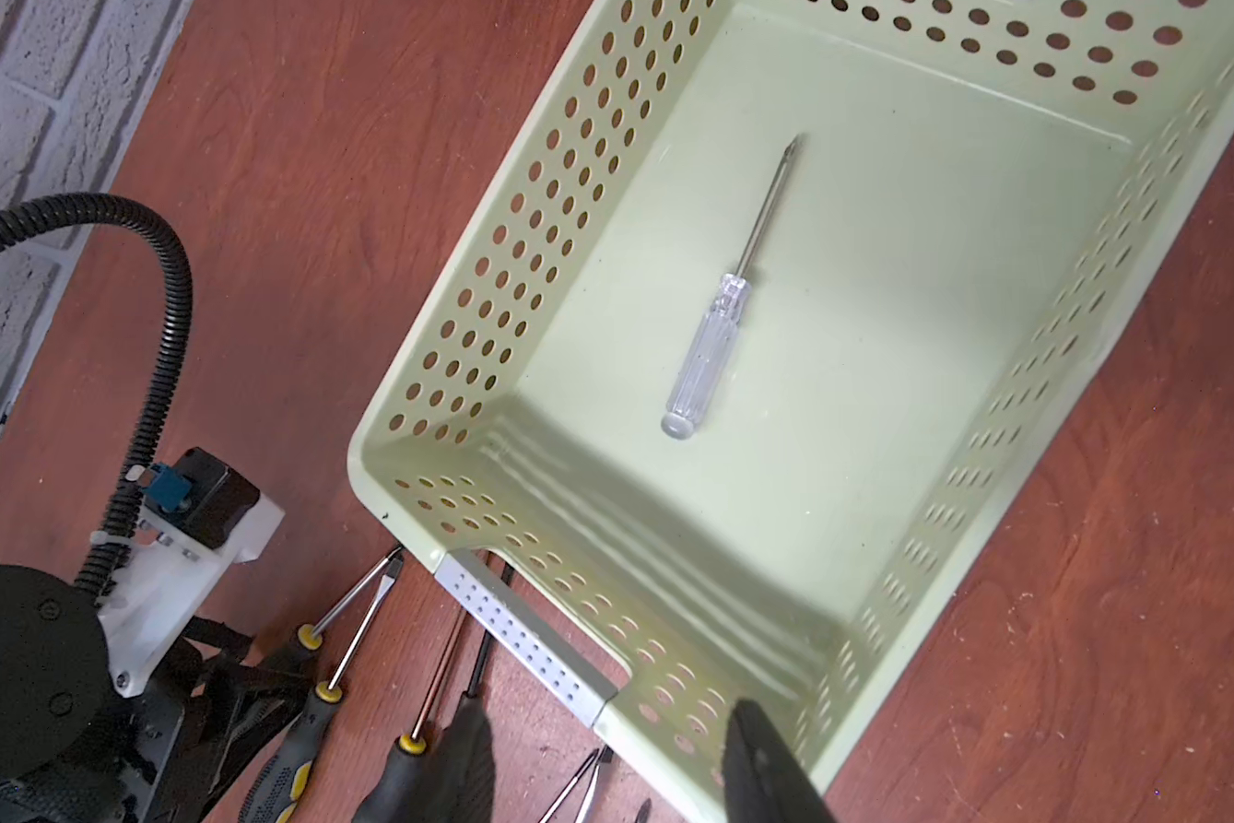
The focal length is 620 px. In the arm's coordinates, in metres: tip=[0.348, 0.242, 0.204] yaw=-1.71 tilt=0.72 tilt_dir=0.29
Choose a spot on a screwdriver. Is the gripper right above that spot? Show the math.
Screwdriver: at (708, 357)
Spot straight below the gripper: (774, 596)
Error right in the picture ≈ -0.026 m
Error up in the picture ≈ 0.100 m
Picture right, in the arm's axes = (cos(yaw), sin(yaw)) = (cos(-1.71), sin(-1.71)) = (-0.139, -0.990)
Picture up, in the arm's axes = (-sin(yaw), cos(yaw)) = (0.990, -0.139)
Move = error right * picture right + error up * picture up = -0.026 * (-0.139, -0.990) + 0.100 * (0.990, -0.139) = (0.103, 0.012) m
New position = tip + move = (0.348, 0.242) + (0.103, 0.012) = (0.451, 0.254) m
Length of the move = sqrt(0.103^2 + 0.012^2) = 0.104 m
Lined up (within 0.02 m)? 0.104 >= 0.02, so no
